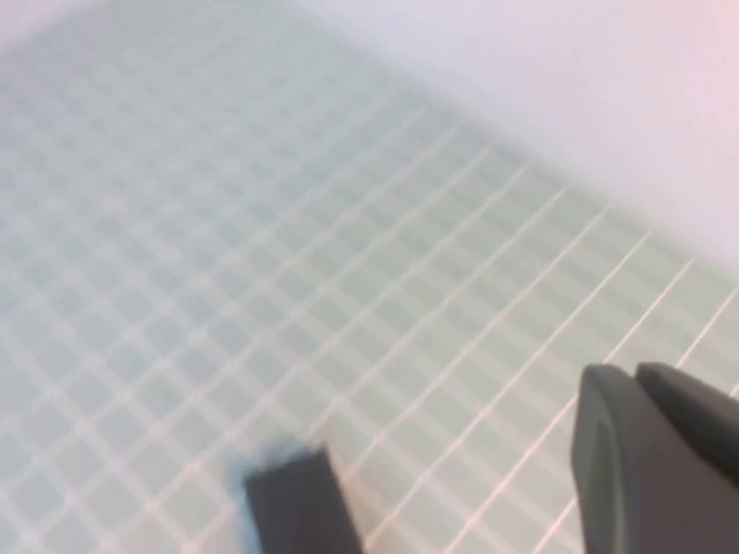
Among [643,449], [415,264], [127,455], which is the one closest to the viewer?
[643,449]

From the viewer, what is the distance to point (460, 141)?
2.645 feet

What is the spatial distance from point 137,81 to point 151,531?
56.5cm

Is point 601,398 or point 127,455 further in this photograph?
point 127,455

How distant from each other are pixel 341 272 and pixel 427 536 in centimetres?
26.2

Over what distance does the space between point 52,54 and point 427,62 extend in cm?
47.9

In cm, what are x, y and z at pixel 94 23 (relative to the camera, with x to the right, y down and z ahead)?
(-36.3, -35.7, 93.9)

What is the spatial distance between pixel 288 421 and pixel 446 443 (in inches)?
5.17

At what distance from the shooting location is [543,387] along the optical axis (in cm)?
61.4

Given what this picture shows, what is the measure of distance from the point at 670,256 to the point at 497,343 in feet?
0.70

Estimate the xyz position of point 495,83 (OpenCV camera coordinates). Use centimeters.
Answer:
(13.5, -21.8, 73.6)

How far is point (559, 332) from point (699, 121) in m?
0.21

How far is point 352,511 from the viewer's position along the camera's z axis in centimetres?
53.4

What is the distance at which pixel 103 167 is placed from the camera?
0.77 metres

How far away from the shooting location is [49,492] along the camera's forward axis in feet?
1.78

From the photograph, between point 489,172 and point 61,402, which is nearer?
point 61,402

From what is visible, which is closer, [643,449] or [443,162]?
[643,449]

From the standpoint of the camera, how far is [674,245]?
2.297ft

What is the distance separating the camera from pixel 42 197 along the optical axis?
73.7 cm

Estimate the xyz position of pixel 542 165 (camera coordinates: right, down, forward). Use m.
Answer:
(0.189, -0.137, 0.759)

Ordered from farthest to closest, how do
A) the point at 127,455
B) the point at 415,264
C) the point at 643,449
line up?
1. the point at 415,264
2. the point at 127,455
3. the point at 643,449

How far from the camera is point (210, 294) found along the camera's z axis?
0.66 m

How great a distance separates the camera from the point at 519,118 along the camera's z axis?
0.74m
